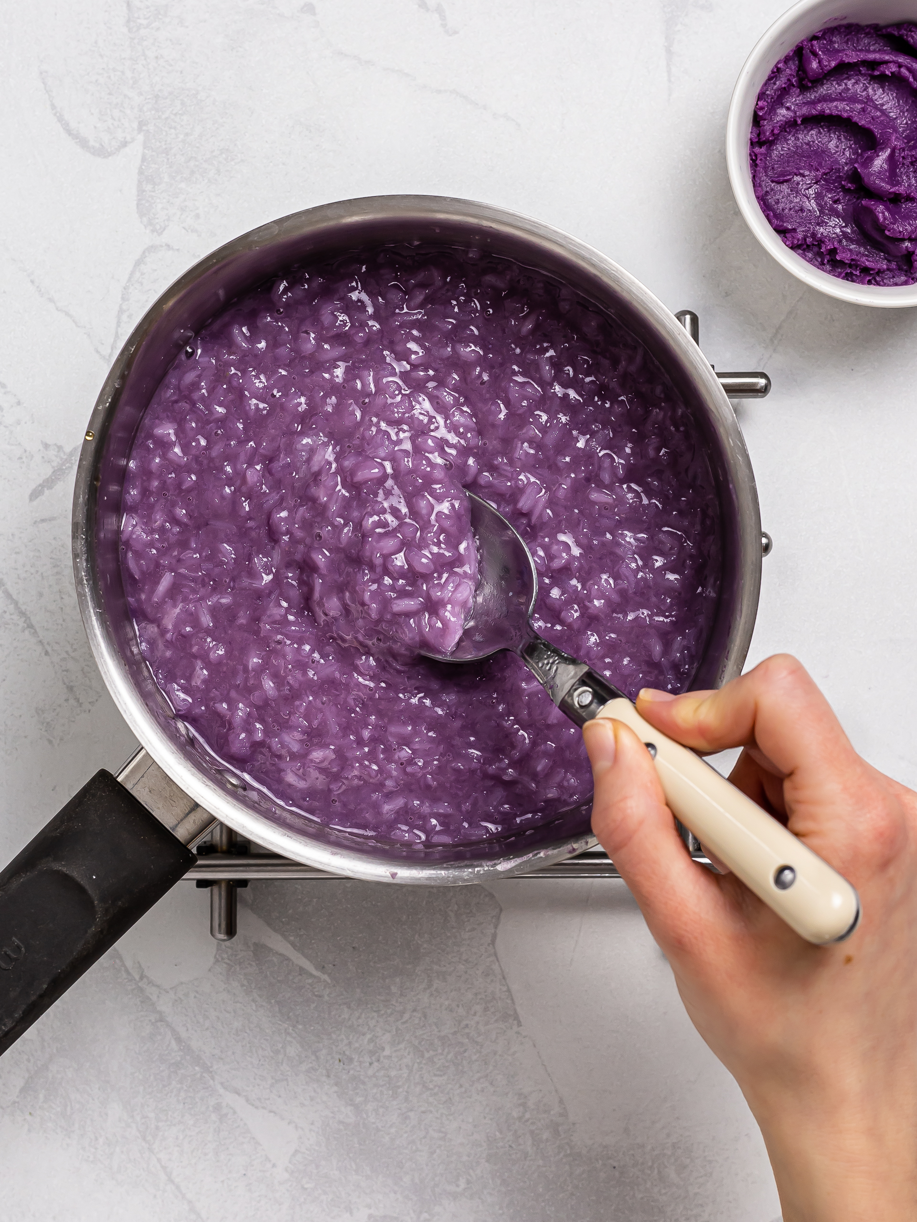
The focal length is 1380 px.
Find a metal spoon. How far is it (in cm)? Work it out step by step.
Position in the image: (673, 760)
Edge pixels: (471, 522), (845, 936)
Size in the image = √((845 - 471)² + (936 - 522)²) = 558 px
Actual size ≈ 15.5 cm
Distance = focal length · actual size / size in the image = 1380 · 15.5 / 558 = 38.3 cm
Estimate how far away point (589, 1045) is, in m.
0.577
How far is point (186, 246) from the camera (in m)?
0.568
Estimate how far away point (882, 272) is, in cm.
54.9
